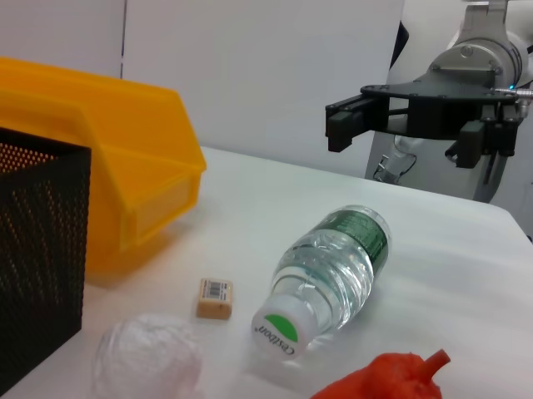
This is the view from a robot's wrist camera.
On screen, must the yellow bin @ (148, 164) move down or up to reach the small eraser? down
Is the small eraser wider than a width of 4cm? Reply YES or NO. NO
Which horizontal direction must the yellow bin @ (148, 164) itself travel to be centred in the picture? right
